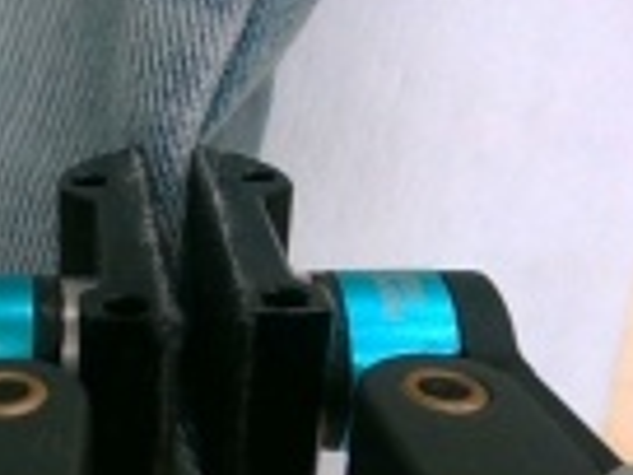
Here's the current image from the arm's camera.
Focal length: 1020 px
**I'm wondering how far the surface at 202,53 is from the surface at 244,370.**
2.3 in

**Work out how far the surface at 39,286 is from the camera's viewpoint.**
3.6 in

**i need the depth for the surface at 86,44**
6.0 in

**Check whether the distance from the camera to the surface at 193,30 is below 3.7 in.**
no

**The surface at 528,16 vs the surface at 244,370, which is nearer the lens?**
the surface at 244,370

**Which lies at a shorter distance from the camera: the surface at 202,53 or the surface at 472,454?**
the surface at 472,454

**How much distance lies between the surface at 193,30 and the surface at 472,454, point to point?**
3.0 in

